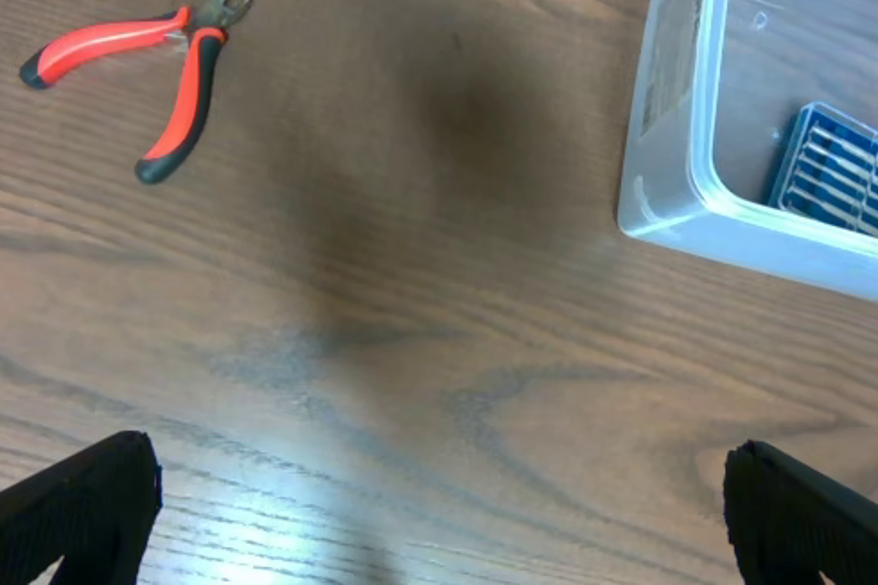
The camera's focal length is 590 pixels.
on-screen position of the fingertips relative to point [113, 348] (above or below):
Below
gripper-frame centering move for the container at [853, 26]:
Right 24.6 cm, up 4.8 cm
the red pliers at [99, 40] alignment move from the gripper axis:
Left 16.3 cm, up 4.6 cm
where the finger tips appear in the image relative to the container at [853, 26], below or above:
Below
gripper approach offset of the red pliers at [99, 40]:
22.1 cm
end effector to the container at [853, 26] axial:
30.4 cm
